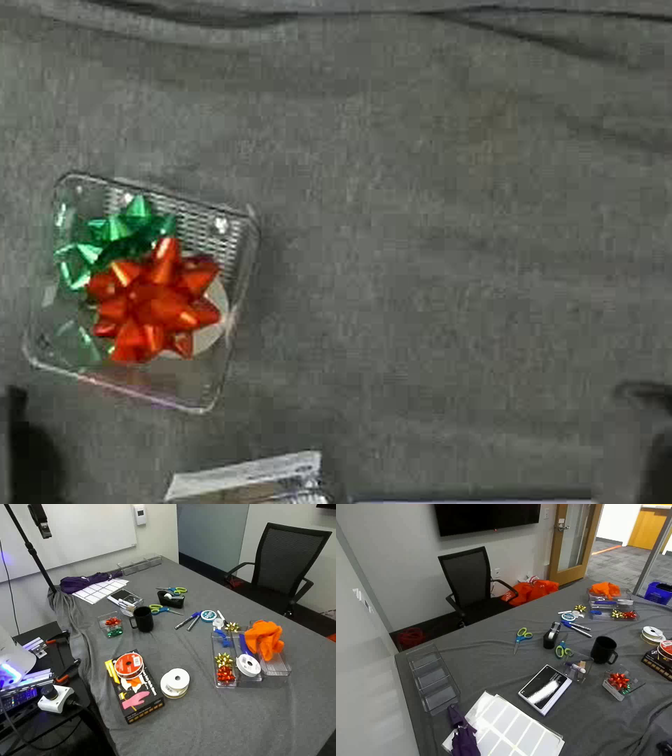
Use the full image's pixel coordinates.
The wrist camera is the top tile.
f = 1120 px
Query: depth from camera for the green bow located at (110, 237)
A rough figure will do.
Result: approximately 585 millimetres
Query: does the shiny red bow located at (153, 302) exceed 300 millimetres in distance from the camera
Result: yes
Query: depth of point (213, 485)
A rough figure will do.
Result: approximately 601 millimetres
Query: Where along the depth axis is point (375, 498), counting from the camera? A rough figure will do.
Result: approximately 640 millimetres
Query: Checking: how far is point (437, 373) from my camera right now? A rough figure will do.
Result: approximately 622 millimetres
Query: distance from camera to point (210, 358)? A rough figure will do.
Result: approximately 621 millimetres
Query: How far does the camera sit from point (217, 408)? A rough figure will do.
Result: approximately 631 millimetres
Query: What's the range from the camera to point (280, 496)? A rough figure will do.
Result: approximately 579 millimetres
